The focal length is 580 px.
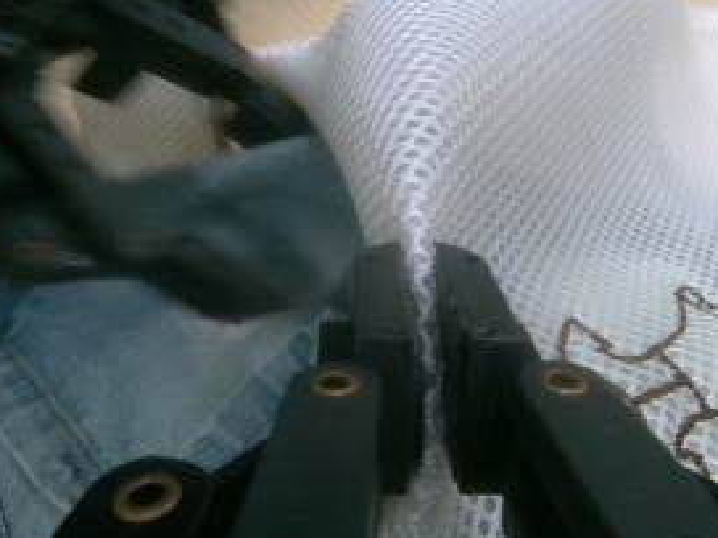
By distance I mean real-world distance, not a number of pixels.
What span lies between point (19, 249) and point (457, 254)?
0.333 ft

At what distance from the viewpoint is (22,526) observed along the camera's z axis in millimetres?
196

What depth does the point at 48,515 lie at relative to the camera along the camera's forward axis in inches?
7.77

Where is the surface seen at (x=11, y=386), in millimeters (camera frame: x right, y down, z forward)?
(-129, 44, 214)

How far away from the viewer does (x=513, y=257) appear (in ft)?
0.56

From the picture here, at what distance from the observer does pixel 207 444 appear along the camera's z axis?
20.3 cm

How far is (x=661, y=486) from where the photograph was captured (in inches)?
2.11

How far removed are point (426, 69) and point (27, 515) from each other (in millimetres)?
196

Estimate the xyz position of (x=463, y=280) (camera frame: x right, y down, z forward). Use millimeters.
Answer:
(17, 2, 93)

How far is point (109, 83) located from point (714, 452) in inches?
8.87

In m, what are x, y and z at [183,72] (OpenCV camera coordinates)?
(-0.057, -0.064, 0.184)

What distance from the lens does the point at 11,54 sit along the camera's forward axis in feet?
0.44

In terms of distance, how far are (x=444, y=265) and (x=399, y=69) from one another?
7.7 centimetres

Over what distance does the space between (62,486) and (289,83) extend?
16.0cm

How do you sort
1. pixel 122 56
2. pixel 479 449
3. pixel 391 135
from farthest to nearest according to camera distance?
pixel 122 56, pixel 391 135, pixel 479 449

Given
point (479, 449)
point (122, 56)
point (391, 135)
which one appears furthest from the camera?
point (122, 56)

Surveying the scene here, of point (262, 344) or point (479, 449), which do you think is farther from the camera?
point (262, 344)

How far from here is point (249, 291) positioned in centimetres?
16.7

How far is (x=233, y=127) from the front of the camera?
0.668 feet

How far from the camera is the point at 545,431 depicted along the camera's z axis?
0.203 ft

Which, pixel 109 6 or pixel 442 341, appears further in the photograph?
pixel 109 6

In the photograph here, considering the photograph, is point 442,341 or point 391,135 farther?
point 391,135

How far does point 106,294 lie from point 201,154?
70 mm
